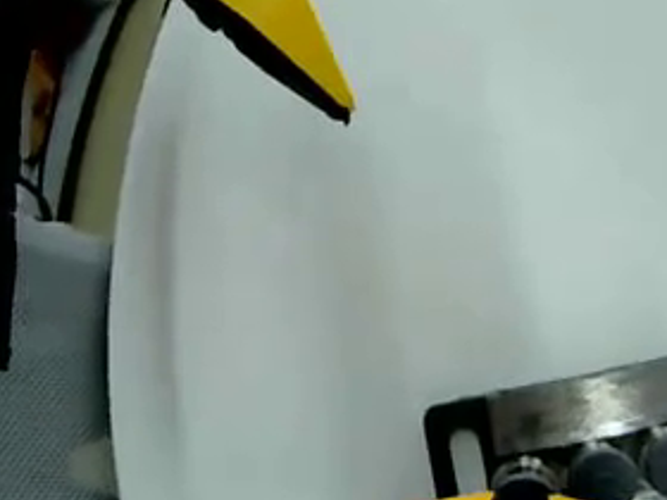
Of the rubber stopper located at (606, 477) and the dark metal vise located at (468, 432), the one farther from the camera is the dark metal vise.
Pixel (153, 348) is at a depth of 259 mm.
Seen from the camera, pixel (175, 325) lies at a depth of 258 mm.
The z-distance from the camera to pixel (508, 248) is 203 mm.
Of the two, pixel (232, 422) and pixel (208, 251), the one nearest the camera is pixel (232, 422).
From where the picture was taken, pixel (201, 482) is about 226 mm away.
